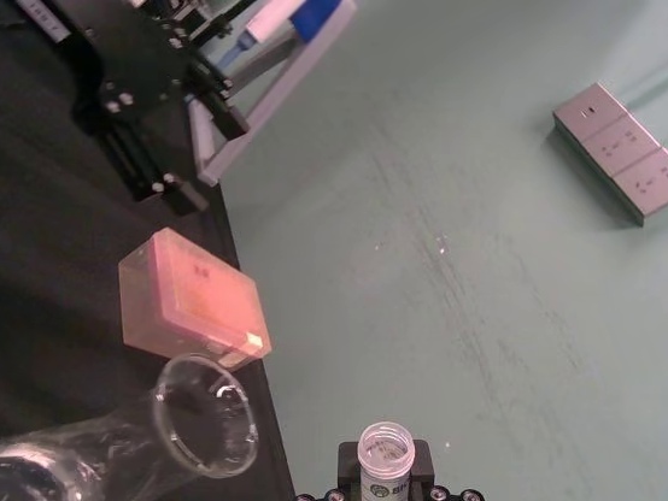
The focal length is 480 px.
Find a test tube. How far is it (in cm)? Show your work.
Position in the image: (386, 448)
Edges: (361, 486), (408, 486)
Span in pixels = 408 - 361 = 47 px
Physical span ≈ 1.4 cm
Distance from the camera = focal length * physical span / span in pixels = 480 * 1.4 / 47 = 14.3 cm
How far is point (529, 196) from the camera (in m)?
0.80
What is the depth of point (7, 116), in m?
0.36
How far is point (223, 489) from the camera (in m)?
0.37
